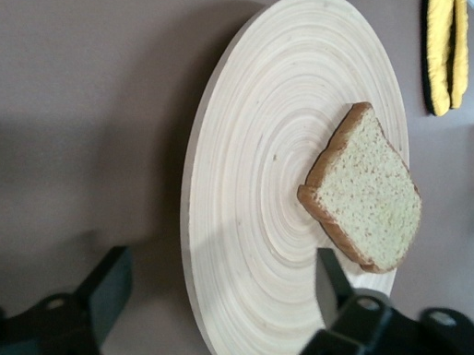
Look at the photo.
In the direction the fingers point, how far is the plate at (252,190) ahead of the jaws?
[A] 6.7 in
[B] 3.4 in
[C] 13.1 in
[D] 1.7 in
[B] 3.4 in
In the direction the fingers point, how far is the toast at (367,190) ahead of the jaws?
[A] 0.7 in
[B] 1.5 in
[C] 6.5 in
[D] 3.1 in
[C] 6.5 in
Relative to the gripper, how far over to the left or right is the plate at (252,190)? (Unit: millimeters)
15 mm right
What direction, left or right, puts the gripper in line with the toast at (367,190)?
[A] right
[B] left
[A] right
